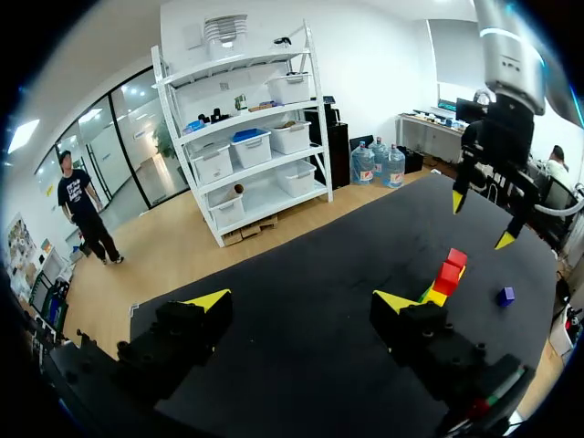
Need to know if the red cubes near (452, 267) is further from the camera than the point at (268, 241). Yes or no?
No

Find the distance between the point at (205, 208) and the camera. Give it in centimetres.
Approx. 138.2 cm

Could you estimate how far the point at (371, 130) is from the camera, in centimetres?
Approx. 212.7 cm

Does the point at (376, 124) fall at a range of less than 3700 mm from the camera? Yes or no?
Yes

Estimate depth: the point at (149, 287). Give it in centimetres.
Approx. 129.8 cm

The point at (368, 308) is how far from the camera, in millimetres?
Approx. 298 mm

